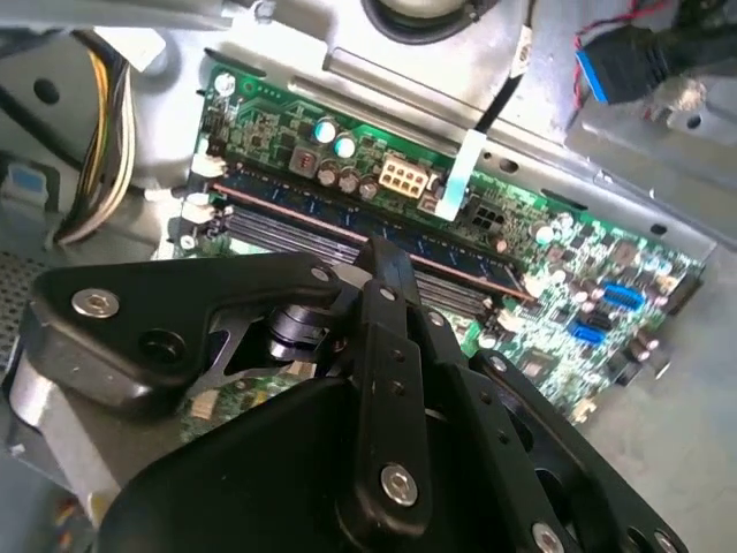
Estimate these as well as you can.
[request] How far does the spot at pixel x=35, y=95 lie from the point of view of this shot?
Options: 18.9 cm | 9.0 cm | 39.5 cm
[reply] 18.9 cm
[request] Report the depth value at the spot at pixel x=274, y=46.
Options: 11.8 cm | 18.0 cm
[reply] 18.0 cm
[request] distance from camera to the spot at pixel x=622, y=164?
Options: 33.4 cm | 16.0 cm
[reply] 16.0 cm
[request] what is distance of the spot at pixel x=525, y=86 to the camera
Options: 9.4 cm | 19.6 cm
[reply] 19.6 cm
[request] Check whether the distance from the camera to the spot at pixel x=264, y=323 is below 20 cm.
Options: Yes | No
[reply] Yes
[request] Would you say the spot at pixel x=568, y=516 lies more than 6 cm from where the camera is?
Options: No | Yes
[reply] Yes
